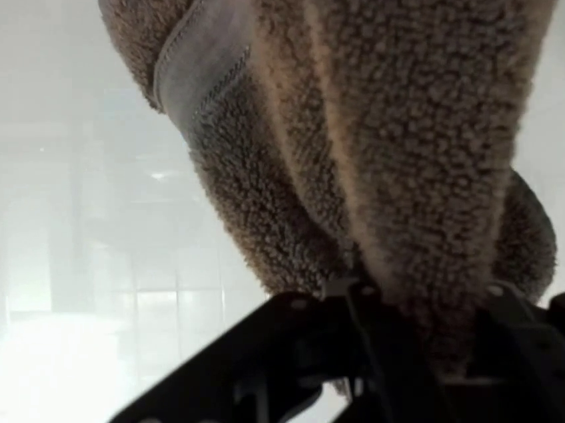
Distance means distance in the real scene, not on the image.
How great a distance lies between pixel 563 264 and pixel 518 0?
56.8 centimetres

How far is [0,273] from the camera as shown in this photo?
0.676m

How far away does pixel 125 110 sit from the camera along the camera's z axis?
63.6 cm

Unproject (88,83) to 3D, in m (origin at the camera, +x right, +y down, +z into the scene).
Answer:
(-0.245, -0.164, 0.644)

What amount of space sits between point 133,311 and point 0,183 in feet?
0.799

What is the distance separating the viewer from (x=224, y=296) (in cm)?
62.6

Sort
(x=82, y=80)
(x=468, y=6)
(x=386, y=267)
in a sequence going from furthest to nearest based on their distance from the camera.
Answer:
(x=82, y=80)
(x=386, y=267)
(x=468, y=6)

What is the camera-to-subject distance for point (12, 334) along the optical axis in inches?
26.64

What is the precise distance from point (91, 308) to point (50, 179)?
17.6cm

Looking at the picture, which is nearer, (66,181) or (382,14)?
(382,14)

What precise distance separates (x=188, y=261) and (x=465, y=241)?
557 mm

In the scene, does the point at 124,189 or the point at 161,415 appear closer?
the point at 161,415

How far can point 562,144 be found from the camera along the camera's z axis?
1.818 feet

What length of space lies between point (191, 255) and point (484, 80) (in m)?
0.573

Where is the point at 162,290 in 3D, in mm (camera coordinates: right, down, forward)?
(-153, 101, 640)

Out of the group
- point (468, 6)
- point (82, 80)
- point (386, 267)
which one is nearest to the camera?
point (468, 6)

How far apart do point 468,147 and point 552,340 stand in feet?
0.141

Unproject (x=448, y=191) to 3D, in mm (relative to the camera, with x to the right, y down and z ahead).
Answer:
(33, -4, 96)

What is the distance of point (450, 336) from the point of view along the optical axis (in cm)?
11.3

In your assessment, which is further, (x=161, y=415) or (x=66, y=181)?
(x=66, y=181)

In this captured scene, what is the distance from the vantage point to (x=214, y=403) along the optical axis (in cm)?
8.9

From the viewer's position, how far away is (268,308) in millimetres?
119

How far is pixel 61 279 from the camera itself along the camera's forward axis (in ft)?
2.174
